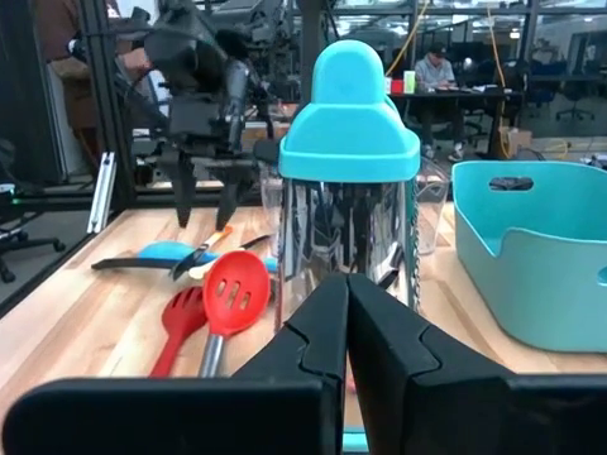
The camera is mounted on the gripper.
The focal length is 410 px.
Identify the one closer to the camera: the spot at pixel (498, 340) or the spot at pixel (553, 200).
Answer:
The spot at pixel (498, 340)
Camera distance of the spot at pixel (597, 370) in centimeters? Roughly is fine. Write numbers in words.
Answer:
Thirty-four centimetres
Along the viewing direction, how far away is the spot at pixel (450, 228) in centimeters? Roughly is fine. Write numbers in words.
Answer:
Sixty-five centimetres
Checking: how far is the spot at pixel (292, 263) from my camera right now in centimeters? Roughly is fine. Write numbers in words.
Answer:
Twenty-five centimetres
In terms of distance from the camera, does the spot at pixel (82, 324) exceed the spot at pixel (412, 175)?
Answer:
Yes
